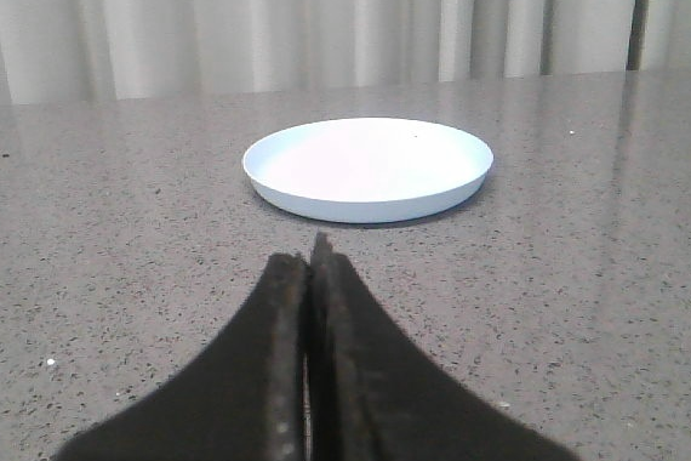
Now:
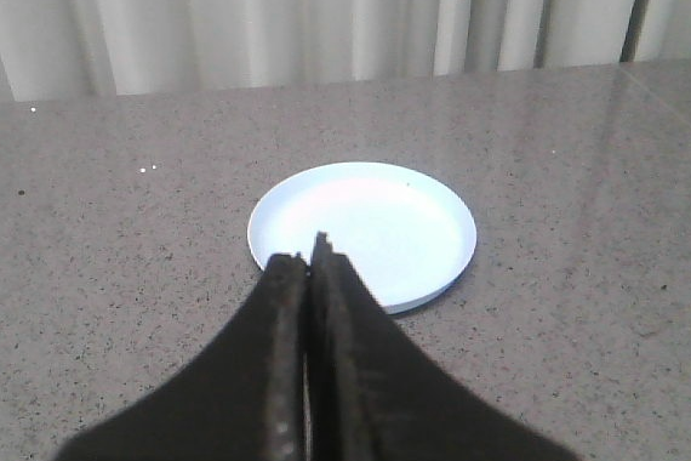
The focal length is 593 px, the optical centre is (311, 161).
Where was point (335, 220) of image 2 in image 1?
[338, 163]
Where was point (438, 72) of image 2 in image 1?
[443, 78]
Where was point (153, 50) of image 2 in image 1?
[155, 50]
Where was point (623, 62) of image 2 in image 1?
[631, 70]
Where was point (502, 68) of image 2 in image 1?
[508, 75]
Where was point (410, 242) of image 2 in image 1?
[420, 175]
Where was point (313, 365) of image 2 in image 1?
on the gripper
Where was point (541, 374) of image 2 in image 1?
[579, 258]
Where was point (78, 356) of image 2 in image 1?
[44, 258]
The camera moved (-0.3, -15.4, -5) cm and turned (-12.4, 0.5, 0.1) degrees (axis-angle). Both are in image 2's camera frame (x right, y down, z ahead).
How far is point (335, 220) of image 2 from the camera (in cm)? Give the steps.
In image 1: (338, 163)
Lens distortion: small
Without the rotation = (338, 163) rotated by (12.4, -0.5, -0.1) degrees = (333, 33)
Shift in y = 33 - 220 = -187 px
Pixels from centre = 33 - 161 = -128 px
Depth = (focal length * move down - pixels from centre * move ahead) / shift = (593 * (-15.4) - (-128) * (-5)) / (-187) = (-9132.2 - 640) / (-187) = -9772.2 / (-187) = 52.3 cm
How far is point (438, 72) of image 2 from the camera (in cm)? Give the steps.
In image 1: (443, 78)
Lens distortion: small
Without the rotation = (443, 78) rotated by (12.4, -0.5, -0.1) degrees = (445, -59)
Shift in y = -59 - 72 = -131 px
Pixels from centre = -59 - 161 = -220 px
Depth = (focal length * move down - pixels from centre * move ahead) / shift = (593 * (-15.4) - (-220) * (-5)) / (-131) = (-9132.2 - 1100) / (-131) = -10232.2 / (-131) = 78.1 cm
